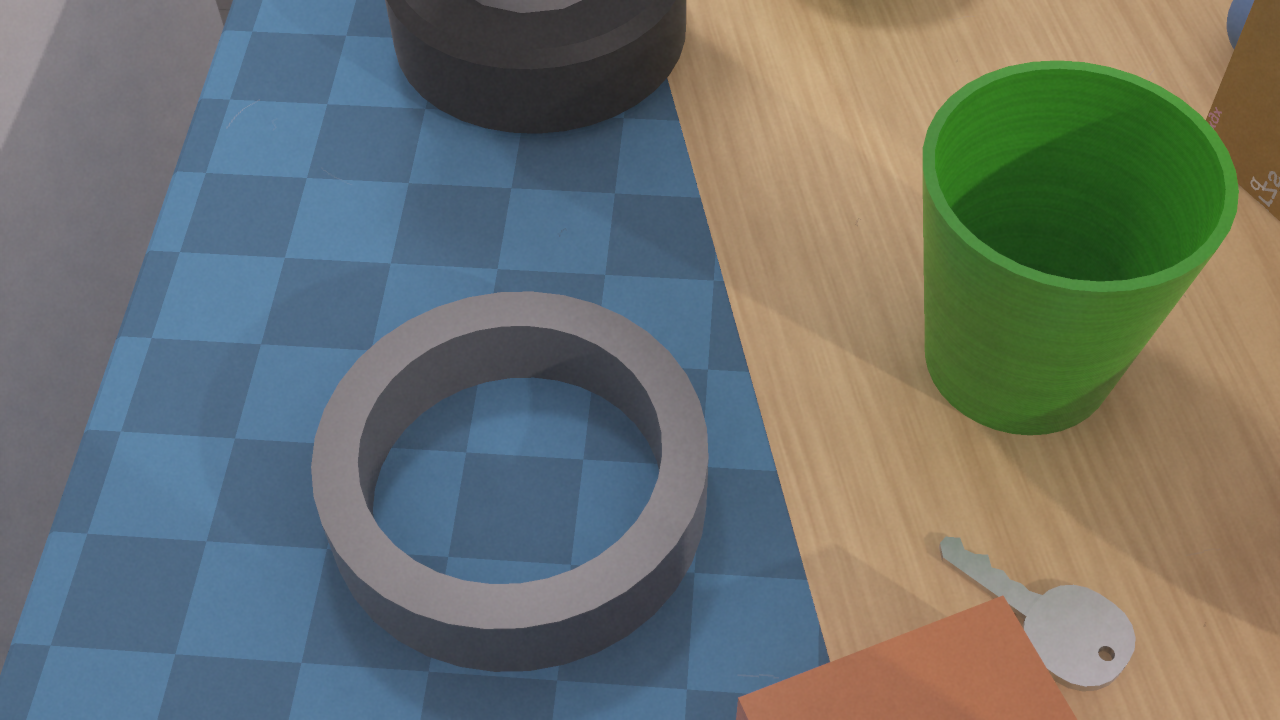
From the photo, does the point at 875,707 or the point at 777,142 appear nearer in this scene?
the point at 875,707

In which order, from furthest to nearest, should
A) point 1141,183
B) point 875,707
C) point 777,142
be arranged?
1. point 777,142
2. point 1141,183
3. point 875,707

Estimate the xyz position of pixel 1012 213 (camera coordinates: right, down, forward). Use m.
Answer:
(0.101, -0.040, 0.415)

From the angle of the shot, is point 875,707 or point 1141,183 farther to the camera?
point 1141,183

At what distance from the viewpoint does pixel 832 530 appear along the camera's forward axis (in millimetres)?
393

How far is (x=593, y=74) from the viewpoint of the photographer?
17.95 inches

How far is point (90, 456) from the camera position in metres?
0.410

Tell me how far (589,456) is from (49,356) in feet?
0.956

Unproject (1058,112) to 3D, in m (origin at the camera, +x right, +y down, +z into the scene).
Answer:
(0.107, -0.063, 0.391)

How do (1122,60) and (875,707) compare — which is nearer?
(875,707)

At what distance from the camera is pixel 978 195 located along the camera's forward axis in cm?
40.5

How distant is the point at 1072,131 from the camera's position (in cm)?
39.4

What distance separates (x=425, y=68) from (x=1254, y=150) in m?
0.248

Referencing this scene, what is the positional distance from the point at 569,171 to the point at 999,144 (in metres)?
0.135

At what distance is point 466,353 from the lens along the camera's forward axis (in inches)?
16.08

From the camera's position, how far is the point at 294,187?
46.5 centimetres

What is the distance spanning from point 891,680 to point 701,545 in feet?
0.224

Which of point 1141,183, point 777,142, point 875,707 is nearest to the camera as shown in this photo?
point 875,707

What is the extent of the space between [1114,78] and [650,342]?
134mm

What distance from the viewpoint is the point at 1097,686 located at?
0.365m

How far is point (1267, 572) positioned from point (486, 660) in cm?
19.7

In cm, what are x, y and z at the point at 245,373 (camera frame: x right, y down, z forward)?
(-11.0, 0.4, 42.5)

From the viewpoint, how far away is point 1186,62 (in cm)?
49.0
